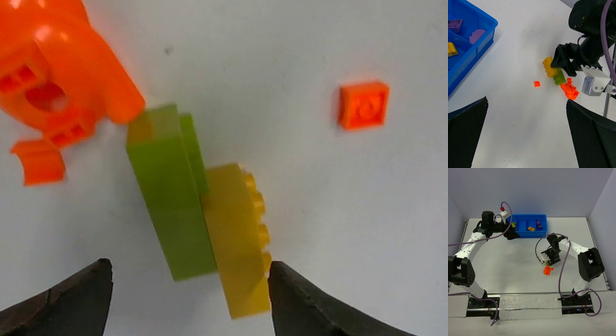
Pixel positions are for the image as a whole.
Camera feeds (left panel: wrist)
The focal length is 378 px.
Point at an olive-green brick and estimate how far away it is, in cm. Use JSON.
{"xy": [173, 199], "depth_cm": 13.4}
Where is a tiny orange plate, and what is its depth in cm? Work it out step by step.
Position in the image: (363, 105)
Endpoints: (336, 106), (387, 106)
Size in the image = 387 − 336 = 51 px
True size ≈ 1.9 cm
Distance = focal length × true size / size in the image = 378 × 1.9 / 51 = 14.1 cm
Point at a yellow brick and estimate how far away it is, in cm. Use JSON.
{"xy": [238, 242], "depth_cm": 14.8}
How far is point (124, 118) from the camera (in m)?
0.138
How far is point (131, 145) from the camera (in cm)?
12.3
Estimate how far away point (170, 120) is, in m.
0.133
